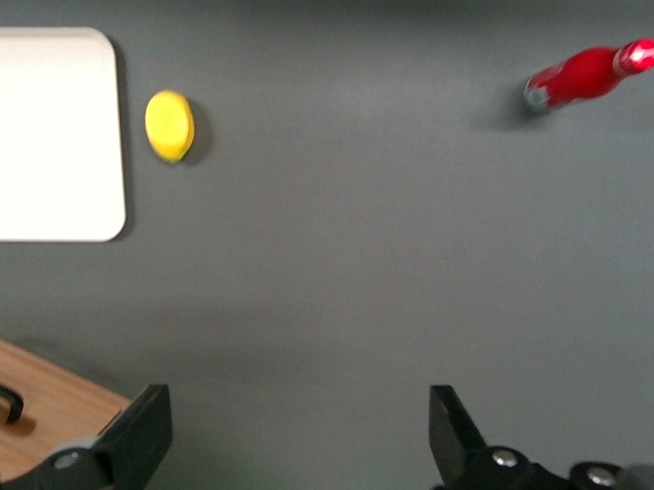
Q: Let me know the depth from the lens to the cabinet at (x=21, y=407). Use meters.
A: Depth: 0.503 m.
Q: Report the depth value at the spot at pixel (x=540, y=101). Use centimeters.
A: Estimated at 54.4 cm.
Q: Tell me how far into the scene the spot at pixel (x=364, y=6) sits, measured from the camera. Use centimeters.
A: 56.0 cm from the camera.
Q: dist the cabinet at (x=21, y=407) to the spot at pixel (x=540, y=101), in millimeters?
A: About 721 mm.
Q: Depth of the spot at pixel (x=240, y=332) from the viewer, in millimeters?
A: 621 mm from the camera.
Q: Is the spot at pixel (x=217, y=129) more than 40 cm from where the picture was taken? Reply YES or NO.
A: YES
